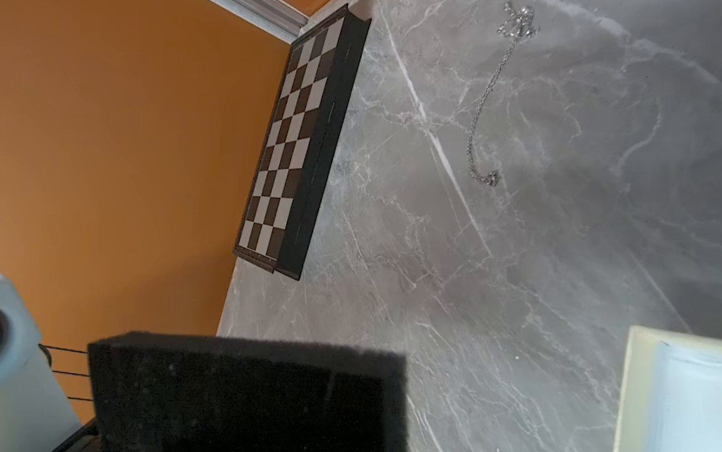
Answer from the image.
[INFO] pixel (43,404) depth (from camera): 13.9 cm
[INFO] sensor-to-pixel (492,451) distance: 26.7 cm
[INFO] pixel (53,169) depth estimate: 58.3 cm
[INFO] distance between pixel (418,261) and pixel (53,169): 58.0 cm
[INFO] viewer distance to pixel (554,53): 31.4 cm
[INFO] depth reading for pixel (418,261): 35.9 cm
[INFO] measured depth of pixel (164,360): 8.1 cm
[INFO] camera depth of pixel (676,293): 22.5 cm
